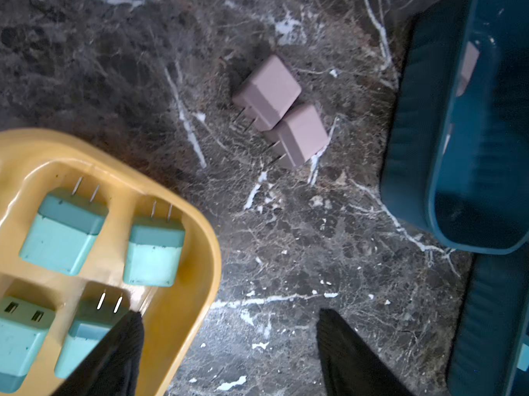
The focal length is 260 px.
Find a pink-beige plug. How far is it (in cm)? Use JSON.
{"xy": [269, 90], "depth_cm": 21.2}
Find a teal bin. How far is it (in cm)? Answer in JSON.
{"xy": [471, 145], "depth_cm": 31.6}
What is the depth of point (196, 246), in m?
0.200
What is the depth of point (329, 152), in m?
0.267
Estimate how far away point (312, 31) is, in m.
0.247
